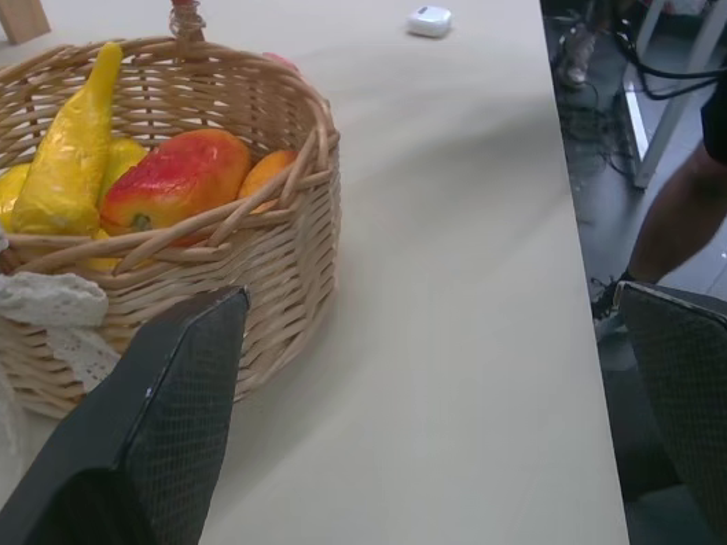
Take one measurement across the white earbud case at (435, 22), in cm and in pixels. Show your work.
Physical span ~ 5.2 cm
Edge pixels: (408, 18), (452, 25)
Span in pixels = sqrt((452 - 408)**2 + (25 - 18)**2) = 45 px
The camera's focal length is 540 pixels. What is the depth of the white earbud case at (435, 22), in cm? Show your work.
Depth = focal length * physical span / span in pixels = 540 * 5.2 / 45 = 62.4 cm
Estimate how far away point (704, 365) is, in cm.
7.6
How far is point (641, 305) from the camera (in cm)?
9.6
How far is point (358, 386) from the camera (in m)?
0.255
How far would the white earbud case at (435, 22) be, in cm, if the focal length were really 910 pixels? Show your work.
Depth = focal length * physical span / span in pixels = 910 * 5.2 / 45 = 105.2 cm
